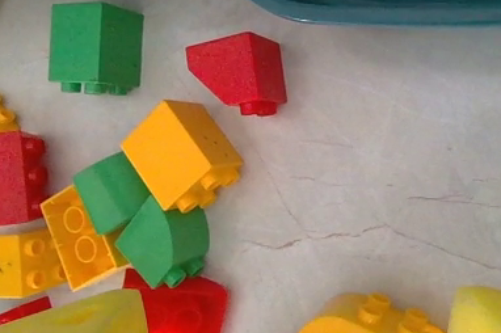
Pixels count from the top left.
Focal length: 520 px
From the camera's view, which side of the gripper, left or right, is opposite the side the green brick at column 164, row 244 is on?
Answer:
Right.
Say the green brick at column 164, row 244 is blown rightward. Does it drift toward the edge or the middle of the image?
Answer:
The middle.
